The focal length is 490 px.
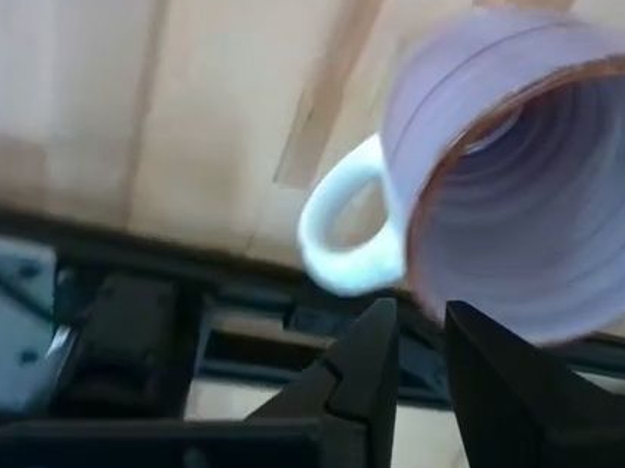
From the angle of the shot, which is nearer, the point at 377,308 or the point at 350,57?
the point at 377,308

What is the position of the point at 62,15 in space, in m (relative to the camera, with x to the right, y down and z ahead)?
(-0.085, -0.075, 0.178)

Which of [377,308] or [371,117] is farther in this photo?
[371,117]

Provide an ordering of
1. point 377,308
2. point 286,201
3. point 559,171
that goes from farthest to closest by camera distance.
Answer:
point 286,201 > point 559,171 > point 377,308

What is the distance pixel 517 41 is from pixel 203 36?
0.117 meters

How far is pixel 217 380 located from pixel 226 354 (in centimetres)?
1.7

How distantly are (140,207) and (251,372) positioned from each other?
0.103 meters

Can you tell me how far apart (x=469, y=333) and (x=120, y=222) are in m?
0.184

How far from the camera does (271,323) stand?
0.838ft

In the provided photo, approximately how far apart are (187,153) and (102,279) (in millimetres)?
64

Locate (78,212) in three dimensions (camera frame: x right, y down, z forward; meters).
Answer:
(-0.099, -0.009, 0.223)

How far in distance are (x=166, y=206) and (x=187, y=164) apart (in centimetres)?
2.3

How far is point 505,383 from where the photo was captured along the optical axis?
65 millimetres

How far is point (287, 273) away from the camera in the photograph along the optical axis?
244 millimetres

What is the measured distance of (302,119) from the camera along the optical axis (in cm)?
20.3

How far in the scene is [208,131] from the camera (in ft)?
0.670

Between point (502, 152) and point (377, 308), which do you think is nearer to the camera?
point (377, 308)

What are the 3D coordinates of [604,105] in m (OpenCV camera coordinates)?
(0.091, -0.040, 0.141)

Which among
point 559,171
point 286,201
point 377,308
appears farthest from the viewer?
point 286,201

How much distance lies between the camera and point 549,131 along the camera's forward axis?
0.166m

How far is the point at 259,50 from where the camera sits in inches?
7.34

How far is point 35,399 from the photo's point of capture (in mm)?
182

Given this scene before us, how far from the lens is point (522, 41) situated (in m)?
0.109
